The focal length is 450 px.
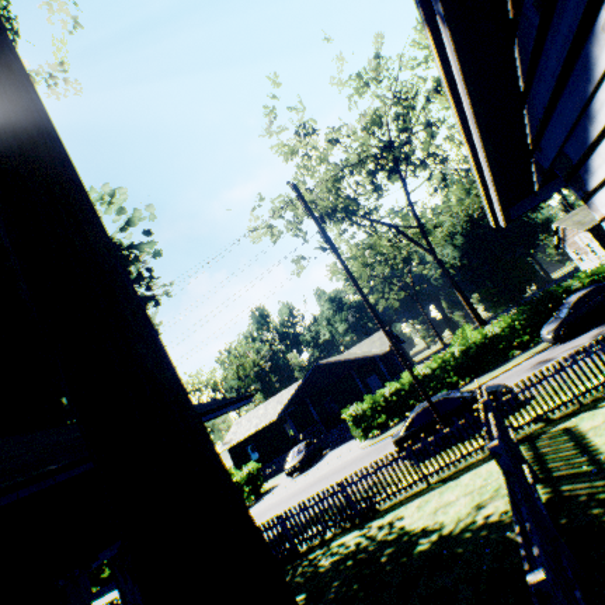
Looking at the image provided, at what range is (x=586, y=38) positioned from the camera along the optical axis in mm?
2571

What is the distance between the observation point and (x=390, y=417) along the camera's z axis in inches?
1219

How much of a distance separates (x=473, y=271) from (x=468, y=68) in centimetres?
7059

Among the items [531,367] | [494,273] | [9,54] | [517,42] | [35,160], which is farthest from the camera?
[494,273]

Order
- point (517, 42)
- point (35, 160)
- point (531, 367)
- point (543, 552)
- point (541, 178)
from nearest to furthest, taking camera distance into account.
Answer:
point (517, 42)
point (35, 160)
point (541, 178)
point (543, 552)
point (531, 367)

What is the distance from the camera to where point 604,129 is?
10.1 ft

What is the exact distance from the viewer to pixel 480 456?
552 inches

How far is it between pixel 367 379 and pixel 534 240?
1707 inches

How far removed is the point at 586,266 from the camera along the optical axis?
45.4 m

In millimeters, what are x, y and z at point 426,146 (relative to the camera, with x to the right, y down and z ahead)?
(9605, -12104, 33461)

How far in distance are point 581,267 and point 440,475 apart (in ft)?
138

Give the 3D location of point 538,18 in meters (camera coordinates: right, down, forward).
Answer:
(1.62, -1.95, 2.87)

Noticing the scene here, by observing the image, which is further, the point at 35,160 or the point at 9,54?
the point at 9,54

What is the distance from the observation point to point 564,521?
8.14 m

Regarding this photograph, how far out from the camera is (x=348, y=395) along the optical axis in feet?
150

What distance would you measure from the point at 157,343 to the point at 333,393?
43.5 meters

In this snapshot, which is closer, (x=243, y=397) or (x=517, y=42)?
(x=517, y=42)

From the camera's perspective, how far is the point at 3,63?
393 centimetres

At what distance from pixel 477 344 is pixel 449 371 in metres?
2.69

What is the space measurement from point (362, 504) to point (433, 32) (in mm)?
15951

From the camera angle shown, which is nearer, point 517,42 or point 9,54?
point 517,42

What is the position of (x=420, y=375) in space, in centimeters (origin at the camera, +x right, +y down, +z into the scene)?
(787, 467, 3048)

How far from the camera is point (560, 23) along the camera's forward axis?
2684 mm
